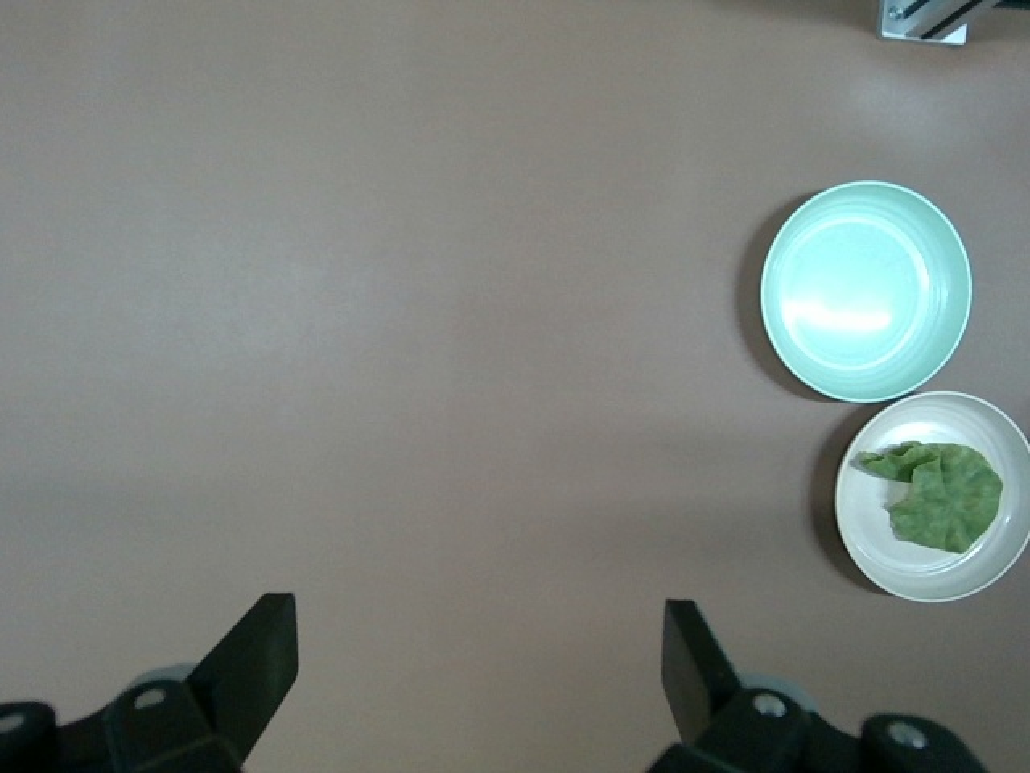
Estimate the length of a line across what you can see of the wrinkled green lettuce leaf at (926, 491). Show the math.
Physical size: about 9.6 cm
Edges: (918, 543), (935, 443)
Apparent size = sqrt((935 - 918)^2 + (543 - 443)^2) = 101 px
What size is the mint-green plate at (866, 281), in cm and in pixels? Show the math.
Physical size: about 19.8 cm
Edges: (866, 182), (866, 401)
Apparent size = 401 - 182 = 219 px
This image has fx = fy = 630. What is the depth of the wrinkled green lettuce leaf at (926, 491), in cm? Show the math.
Depth = focal length * physical size / apparent size = 630 * 9.6 / 101 = 59.9 cm
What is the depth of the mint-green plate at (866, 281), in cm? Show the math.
Depth = focal length * physical size / apparent size = 630 * 19.8 / 219 = 57.0 cm
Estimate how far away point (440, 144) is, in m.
0.554
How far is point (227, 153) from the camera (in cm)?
54.3
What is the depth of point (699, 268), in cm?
57.4
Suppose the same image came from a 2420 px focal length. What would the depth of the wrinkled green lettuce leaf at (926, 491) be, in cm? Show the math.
Depth = focal length * physical size / apparent size = 2420 * 9.6 / 101 = 230.0 cm
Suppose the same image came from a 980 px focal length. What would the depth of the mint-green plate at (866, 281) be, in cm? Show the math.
Depth = focal length * physical size / apparent size = 980 * 19.8 / 219 = 88.6 cm
